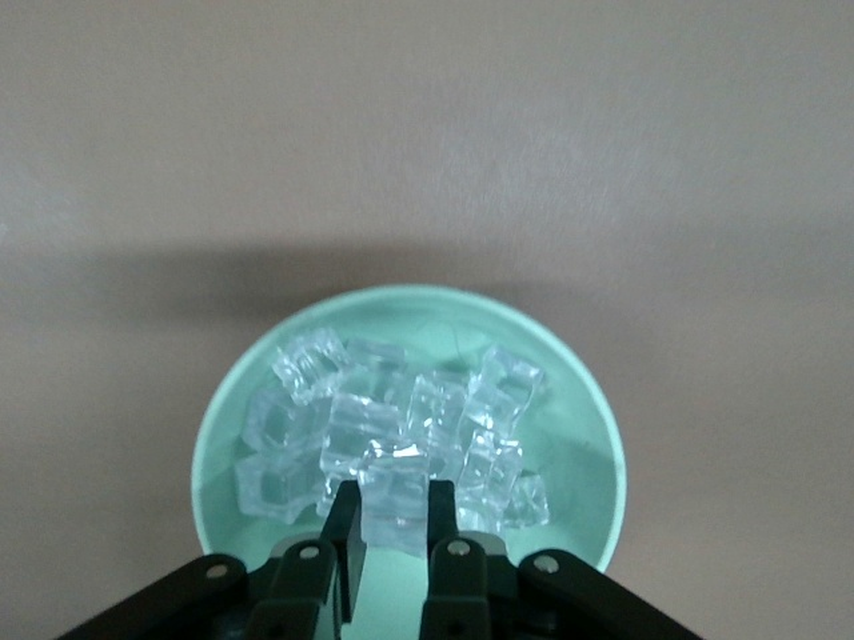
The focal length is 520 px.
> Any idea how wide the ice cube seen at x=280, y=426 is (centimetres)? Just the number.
2.6
